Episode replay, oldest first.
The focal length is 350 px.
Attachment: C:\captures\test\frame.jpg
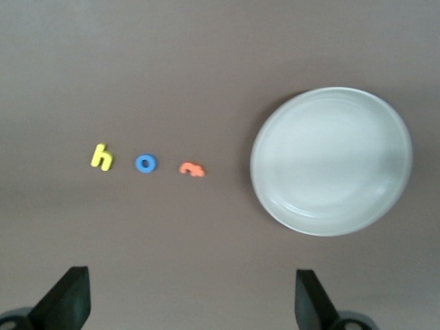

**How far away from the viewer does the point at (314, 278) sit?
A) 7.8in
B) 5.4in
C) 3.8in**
B

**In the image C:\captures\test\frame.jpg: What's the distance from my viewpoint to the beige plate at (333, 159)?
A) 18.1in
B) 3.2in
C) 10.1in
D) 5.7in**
A

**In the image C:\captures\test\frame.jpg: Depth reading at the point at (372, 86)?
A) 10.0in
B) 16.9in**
B

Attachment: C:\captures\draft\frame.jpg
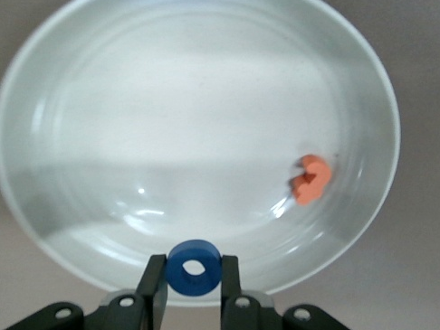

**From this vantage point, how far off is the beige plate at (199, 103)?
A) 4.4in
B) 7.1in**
B

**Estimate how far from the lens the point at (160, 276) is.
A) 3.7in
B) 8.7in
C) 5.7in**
C

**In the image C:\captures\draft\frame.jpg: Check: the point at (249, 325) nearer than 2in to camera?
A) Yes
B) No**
B

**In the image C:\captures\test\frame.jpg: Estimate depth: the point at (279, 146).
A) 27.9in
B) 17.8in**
B

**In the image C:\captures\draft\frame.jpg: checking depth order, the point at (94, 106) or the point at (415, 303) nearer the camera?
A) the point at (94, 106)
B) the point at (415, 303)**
A

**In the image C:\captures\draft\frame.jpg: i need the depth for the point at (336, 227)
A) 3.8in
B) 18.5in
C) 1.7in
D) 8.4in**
D

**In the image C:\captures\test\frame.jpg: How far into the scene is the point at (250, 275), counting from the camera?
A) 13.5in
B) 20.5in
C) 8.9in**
B

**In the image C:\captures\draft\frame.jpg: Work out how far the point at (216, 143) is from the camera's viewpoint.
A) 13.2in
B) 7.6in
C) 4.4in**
B

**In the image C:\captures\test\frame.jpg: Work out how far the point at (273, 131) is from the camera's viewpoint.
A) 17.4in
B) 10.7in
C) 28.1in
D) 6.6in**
A

